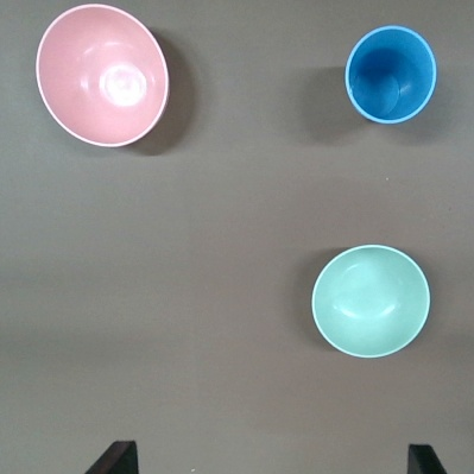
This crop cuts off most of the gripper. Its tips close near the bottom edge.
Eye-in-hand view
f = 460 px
Describe the move, relative to the hand, that would put the fingertips at the green bowl at pixel <371, 296>. Report lengths in centimeters.
9 cm right, 0 cm up and 41 cm forward.
